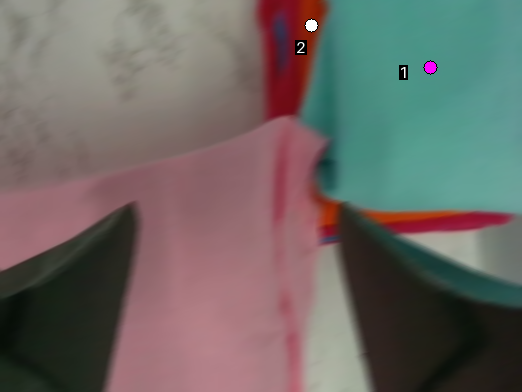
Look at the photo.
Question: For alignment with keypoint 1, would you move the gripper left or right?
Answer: right

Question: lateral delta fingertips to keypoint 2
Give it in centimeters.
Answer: Looks like 5.3 centimetres to the right.

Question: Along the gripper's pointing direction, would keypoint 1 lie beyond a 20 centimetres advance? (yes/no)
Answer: No

